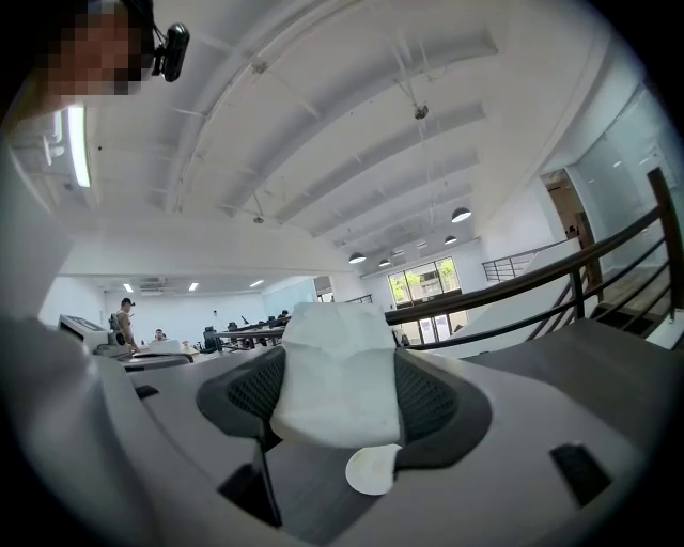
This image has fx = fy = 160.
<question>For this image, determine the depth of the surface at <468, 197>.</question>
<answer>I'd estimate 455.1 centimetres.</answer>
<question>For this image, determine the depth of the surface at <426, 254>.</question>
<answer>I'd estimate 661.0 centimetres.</answer>
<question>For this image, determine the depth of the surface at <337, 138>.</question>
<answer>I'd estimate 244.6 centimetres.</answer>
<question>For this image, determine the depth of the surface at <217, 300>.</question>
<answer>I'd estimate 596.0 centimetres.</answer>
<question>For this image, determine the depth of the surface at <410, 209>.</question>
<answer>I'd estimate 524.1 centimetres.</answer>
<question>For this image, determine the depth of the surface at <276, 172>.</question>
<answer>I'd estimate 257.9 centimetres.</answer>
